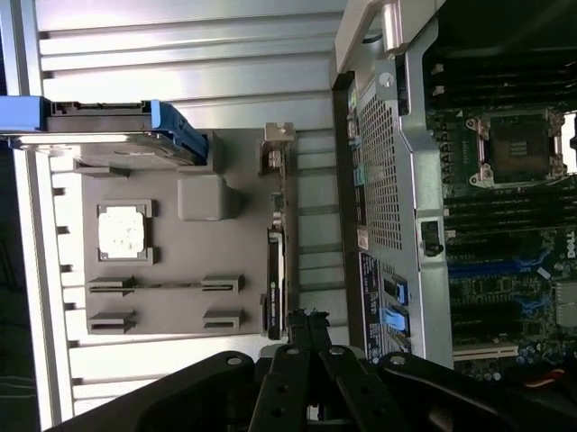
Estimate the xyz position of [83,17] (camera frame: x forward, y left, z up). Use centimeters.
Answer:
(36.0, 20.9, 20.8)

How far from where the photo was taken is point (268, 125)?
0.238 metres

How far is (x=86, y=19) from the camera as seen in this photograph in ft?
1.180

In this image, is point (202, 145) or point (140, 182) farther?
point (140, 182)

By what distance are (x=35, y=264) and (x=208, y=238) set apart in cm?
18.2

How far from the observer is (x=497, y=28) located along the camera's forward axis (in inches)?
11.42

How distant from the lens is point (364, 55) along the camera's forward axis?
0.301 m

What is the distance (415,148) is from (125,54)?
0.316 metres

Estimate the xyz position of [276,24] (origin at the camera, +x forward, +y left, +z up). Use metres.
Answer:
(0.360, 0.011, 0.200)

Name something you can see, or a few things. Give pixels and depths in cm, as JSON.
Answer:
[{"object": "gpu", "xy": [273, 278], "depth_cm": 28.7}]

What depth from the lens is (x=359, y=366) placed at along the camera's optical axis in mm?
98

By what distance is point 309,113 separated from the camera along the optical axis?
0.363m

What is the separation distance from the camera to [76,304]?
1.213 feet

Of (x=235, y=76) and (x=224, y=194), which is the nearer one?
(x=224, y=194)

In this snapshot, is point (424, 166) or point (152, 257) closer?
point (424, 166)

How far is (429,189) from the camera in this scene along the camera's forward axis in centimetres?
19.8

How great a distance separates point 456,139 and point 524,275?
153 millimetres

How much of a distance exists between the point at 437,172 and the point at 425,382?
0.135m
